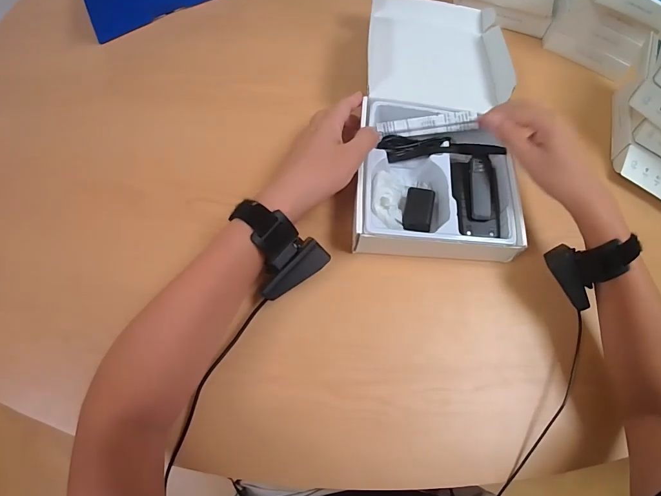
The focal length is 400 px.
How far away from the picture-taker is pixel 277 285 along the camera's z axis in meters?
0.367

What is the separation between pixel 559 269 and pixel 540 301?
0.206 ft

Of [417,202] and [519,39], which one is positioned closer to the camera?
[417,202]

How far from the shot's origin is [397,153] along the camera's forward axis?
0.455m

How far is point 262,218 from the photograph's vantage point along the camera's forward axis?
1.084 feet

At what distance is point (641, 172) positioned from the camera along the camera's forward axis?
447 millimetres

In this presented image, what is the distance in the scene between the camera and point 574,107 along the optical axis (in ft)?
1.667

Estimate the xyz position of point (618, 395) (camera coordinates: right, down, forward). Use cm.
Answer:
(29.8, 16.6, 32.0)

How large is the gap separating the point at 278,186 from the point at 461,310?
0.215 meters

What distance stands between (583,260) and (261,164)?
36.2cm

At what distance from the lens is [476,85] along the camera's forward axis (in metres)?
0.451

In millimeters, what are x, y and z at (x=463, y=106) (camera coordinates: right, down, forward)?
(155, -169, 432)

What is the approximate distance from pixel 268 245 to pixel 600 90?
630 mm

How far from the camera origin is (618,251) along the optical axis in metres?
0.305

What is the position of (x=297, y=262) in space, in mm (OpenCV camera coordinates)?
(-31, 13, 370)

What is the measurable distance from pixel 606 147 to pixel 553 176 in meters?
0.276

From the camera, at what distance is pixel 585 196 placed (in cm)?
32.1

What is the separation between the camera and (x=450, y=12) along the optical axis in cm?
50.4

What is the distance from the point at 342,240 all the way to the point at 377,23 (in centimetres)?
31.4
